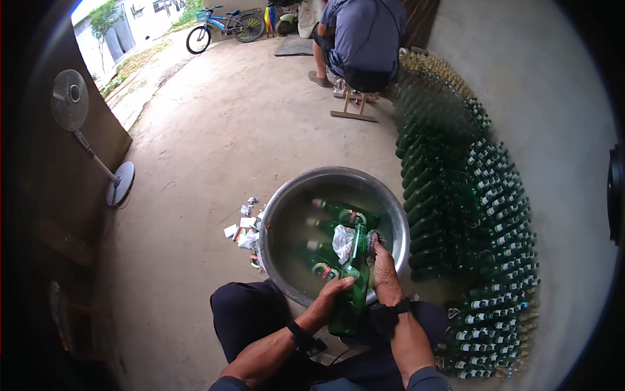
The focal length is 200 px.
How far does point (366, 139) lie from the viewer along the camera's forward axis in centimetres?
117.2

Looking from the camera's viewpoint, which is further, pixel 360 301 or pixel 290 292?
pixel 290 292

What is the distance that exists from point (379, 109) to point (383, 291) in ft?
4.231

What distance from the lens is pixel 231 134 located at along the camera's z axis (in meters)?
1.161

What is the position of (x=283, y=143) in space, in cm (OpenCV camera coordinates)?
(-21.2, -31.1, 114.6)

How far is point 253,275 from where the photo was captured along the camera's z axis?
2.602 feet

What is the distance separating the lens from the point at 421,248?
828 millimetres

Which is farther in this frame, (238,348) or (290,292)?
(290,292)

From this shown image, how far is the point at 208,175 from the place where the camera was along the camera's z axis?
1.003 m

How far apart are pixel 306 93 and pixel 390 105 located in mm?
647

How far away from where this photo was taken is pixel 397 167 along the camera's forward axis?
110.8 cm

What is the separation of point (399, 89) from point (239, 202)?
1.298m

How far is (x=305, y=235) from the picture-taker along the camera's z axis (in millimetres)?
653

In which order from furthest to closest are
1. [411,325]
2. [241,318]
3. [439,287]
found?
[439,287]
[241,318]
[411,325]

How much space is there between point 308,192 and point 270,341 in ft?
1.615

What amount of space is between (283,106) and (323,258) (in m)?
1.105

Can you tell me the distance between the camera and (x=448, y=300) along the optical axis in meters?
0.729

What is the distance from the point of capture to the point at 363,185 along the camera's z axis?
674 millimetres

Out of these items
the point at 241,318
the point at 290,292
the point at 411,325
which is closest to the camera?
the point at 411,325

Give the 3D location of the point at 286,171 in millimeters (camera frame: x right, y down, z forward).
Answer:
(-172, -132, 1058)

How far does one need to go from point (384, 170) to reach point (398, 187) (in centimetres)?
12.5

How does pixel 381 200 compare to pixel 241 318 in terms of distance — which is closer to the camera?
pixel 241 318

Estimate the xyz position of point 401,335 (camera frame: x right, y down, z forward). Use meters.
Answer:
(0.172, 0.292, 0.317)
